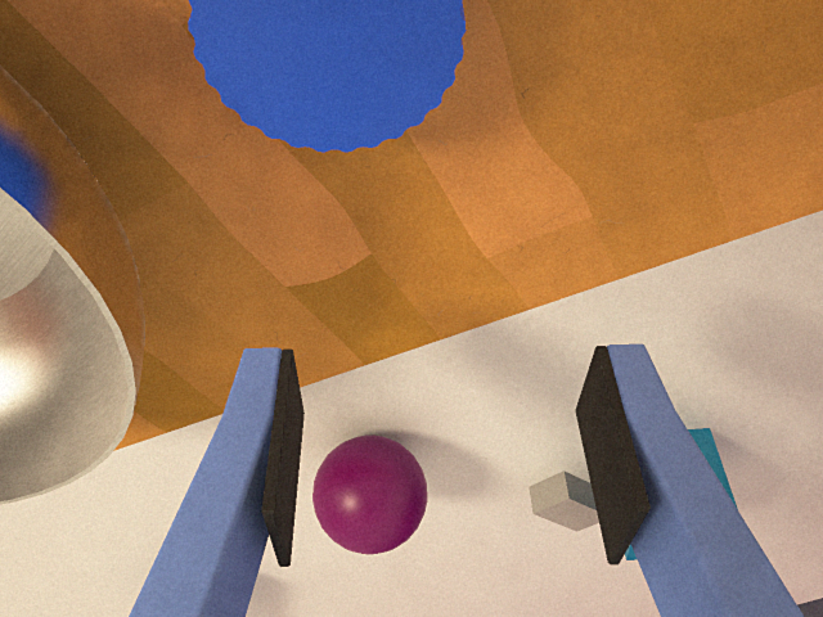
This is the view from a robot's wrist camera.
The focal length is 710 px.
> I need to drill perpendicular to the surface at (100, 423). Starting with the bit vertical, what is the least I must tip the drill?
Approximately 84°.
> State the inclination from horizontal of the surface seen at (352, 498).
Approximately 62°.
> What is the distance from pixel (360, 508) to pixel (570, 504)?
Approximately 0.093 m.
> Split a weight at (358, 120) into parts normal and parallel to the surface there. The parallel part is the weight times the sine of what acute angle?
Approximately 0°.
